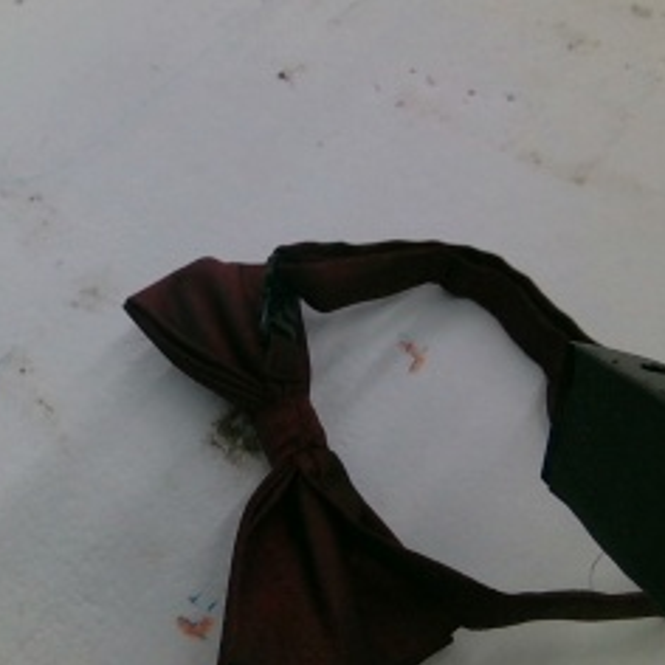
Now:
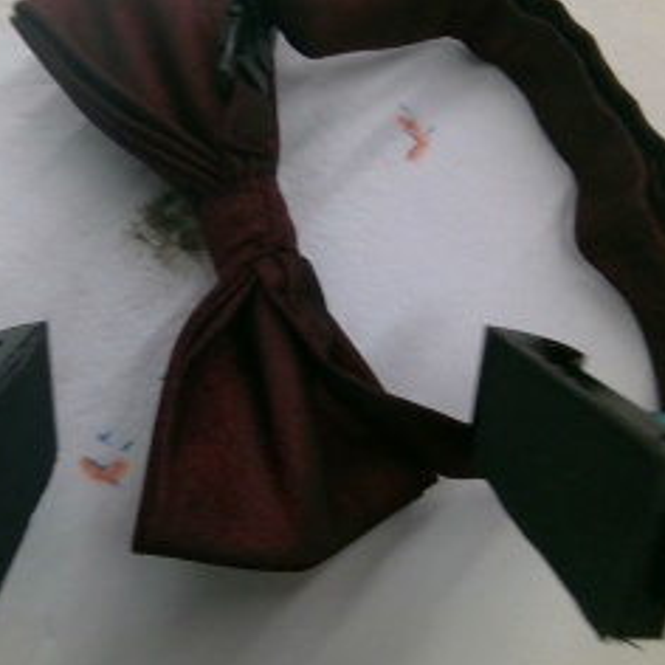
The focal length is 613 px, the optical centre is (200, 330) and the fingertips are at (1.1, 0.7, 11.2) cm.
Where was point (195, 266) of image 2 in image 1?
[256, 462]
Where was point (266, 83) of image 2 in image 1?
[294, 331]
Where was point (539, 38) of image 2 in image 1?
[491, 278]
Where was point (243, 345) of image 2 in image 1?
[291, 518]
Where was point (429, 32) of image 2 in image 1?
[411, 283]
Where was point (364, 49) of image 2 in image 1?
[363, 300]
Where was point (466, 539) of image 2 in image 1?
out of view
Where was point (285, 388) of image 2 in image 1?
[324, 548]
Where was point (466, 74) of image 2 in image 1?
[447, 306]
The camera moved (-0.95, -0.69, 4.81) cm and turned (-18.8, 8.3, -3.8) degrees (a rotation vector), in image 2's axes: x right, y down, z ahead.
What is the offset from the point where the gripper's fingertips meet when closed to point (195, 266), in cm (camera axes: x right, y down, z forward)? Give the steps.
In image 1: (256, 462)
Lens distortion: small
Corrected for the turn = (256, 462) rotated by (18.8, -8.3, 3.8) degrees = (164, 259)
Parallax in x = 164 - 195 = -31 px
Pixels from centre = 164 - 200 = -36 px
Depth = (focal length * move right - pixels from centre * move ahead) / parallax = (613 * (-0.95) - (-36) * 4.81) / (-31) = (-582.35 - (-173.16)) / (-31) = -409.19 / (-31) = 13.2 cm
Right of the camera = (x - centre x) * depth / focal length = (195 - 200) * 13.2 / 613 = -0.1 cm
Down from the camera = (y - centre y) * depth / focal length = (266 - 330) * 13.2 / 613 = -1.4 cm
From the fingertips = (right, down, depth) - fingertips = (-0.1, -1.4, 13.2) - (1.1, 0.7, 11.2) = (-1.2, -2.1, 2.0) cm
Between the fingers? no
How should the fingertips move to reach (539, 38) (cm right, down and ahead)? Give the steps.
In image 1: (491, 278)
Lens distortion: small
Corrected for the turn = (491, 278) rotated by (18.8, -8.3, 3.8) degrees = (416, 89)
Parallax in x = 416 - 539 = -123 px
Pixels from centre = 416 - 200 = 216 px
Depth = (focal length * move right - pixels from centre * move ahead) / parallax = (613 * (-0.95) - 216 * 4.81) / (-123) = (-582.35 - 1038.96) / (-123) = -1621.31 / (-123) = 13.2 cm
Right of the camera ≈ 7.4 cm
Down from the camera ≈ -6.4 cm
From the fingertips = (right, down, depth) - fingertips = (7.4, -6.4, 13.2) - (1.1, 0.7, 11.2) = (6.3, -7.1, 2.0) cm
Between the fingers? no
